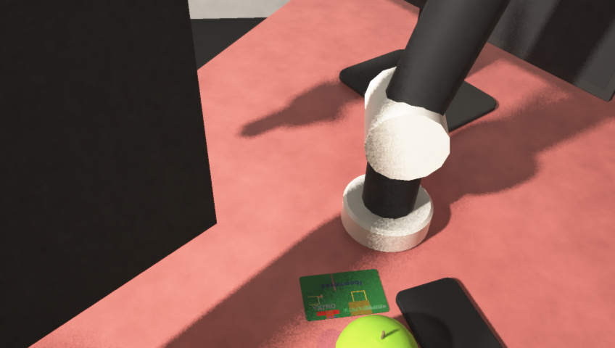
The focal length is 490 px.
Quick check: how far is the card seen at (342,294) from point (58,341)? 27.8 cm
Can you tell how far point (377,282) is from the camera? 52.6 cm
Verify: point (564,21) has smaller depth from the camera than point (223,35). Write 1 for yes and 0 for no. 1
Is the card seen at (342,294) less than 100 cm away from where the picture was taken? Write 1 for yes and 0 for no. 1
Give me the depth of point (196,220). 42.1 cm
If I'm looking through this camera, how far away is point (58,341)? 46.4 cm
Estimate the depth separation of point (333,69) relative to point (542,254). 29.2 cm
